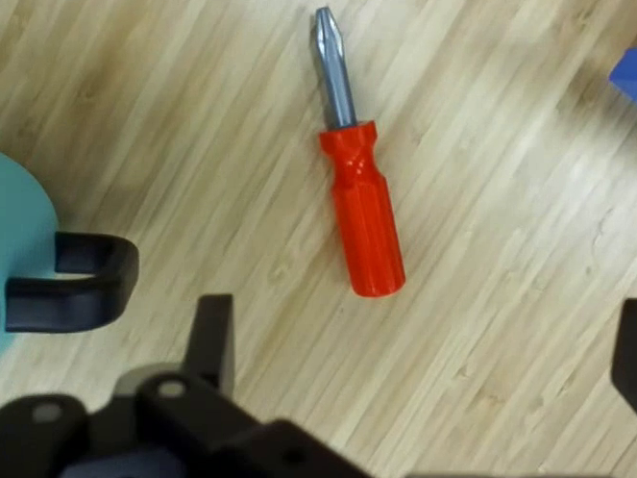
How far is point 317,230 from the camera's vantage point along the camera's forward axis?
334 millimetres

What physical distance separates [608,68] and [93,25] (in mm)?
234

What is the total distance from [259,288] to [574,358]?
16.9cm

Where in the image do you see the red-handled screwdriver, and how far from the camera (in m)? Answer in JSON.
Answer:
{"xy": [353, 157], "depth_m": 0.307}

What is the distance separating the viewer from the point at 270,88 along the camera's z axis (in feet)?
1.030

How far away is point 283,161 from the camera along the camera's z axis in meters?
0.323

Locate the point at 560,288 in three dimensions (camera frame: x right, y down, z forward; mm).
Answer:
(122, 25, 359)

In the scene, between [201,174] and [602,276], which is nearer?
[201,174]

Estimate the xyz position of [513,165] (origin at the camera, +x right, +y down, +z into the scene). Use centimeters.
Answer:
(9.3, -3.5, 33.9)

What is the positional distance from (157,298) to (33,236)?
0.269ft

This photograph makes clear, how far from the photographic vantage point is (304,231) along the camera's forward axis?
333 millimetres

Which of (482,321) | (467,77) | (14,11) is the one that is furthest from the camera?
(482,321)

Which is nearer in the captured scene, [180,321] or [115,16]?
[115,16]

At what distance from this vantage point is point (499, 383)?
0.369m

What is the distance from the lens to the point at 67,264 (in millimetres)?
289

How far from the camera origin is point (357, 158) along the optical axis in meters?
0.307

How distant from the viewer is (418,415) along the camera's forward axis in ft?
1.206

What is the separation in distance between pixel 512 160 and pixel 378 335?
0.107 metres
